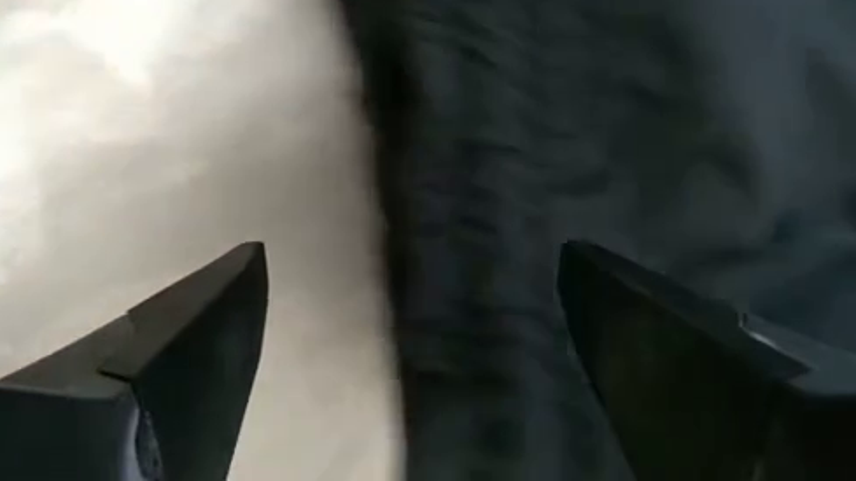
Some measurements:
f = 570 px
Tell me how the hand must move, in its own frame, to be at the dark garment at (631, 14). right by 7.3 centimetres, up by 4.2 centimetres and forward by 8.5 centimetres
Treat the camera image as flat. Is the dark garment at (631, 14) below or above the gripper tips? above
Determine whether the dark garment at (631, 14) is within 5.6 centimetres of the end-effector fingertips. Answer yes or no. no
